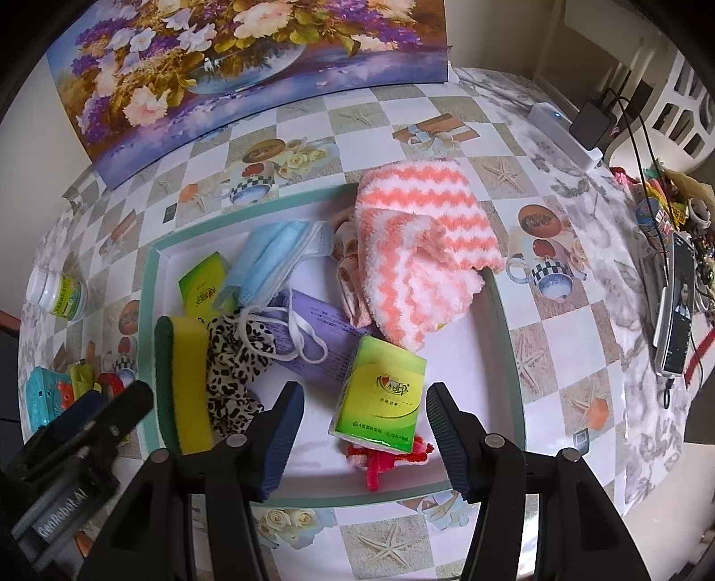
Between the pink zigzag towel at pixel (425, 234) and the green tissue pack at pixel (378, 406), the tinier object in reality is the green tissue pack.
Moving the pink zigzag towel at pixel (425, 234) over to the leopard-print cloth at pixel (232, 364) requires a horizontal shift in the frame to the left.
Which way the leopard-print cloth at pixel (232, 364) moves to reach the green tissue pack, left or right in the image: right.
Looking at the image, the leopard-print cloth at pixel (232, 364) is positioned relative to the pink zigzag towel at pixel (425, 234) in this vertical direction: down.
